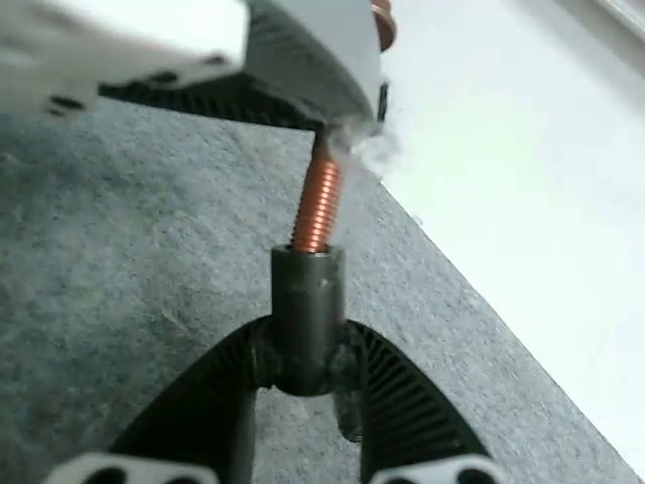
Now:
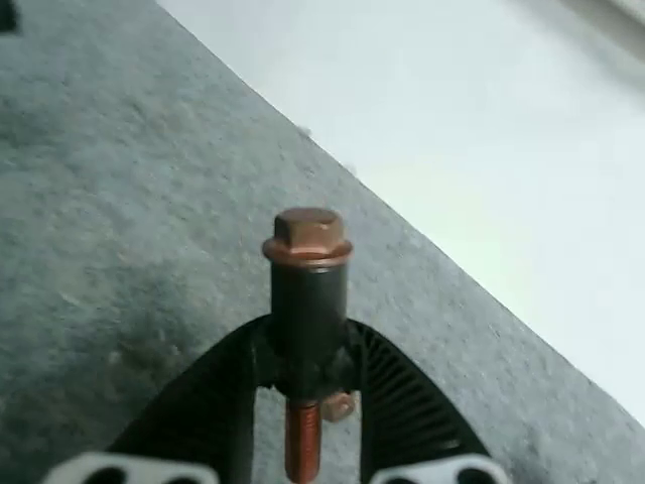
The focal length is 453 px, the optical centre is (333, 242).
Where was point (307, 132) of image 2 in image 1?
[380, 178]
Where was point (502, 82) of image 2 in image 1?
[586, 159]
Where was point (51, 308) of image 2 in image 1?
[149, 319]
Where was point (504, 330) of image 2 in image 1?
[556, 410]
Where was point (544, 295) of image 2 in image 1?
[602, 381]
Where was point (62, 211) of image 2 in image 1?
[166, 228]
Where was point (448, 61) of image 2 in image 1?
[533, 131]
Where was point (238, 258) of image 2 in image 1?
hidden
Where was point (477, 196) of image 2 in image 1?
[544, 267]
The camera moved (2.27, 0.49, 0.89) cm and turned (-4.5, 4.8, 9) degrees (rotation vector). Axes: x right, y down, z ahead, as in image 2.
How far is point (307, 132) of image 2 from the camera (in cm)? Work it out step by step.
In image 1: (380, 178)
Lens distortion: small
Without the rotation = (380, 178) rotated by (4.5, -4.8, -9) degrees = (329, 138)
Disparity in x = 329 - 307 = 22 px
Pixels from centre = 329 - 333 = -4 px
Depth = (focal length · move right - pixels from centre · move ahead) / disparity = (453 · 2.27 - (-4) · 0.89) / 22 = (1028.31 - (-3.56)) / 22 = 1031.87 / 22 = 46.9 cm
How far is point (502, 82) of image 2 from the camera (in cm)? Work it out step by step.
In image 1: (586, 159)
Lens distortion: small
Without the rotation = (586, 159) rotated by (4.5, -4.8, -9) degrees = (525, 91)
Disparity in x = 525 - 502 = 23 px
Pixels from centre = 525 - 333 = 192 px
Depth = (focal length · move right - pixels from centre · move ahead) / disparity = (453 · 2.27 - 192 · 0.89) / 23 = (1028.31 - 170.88) / 23 = 857.43 / 23 = 37.3 cm
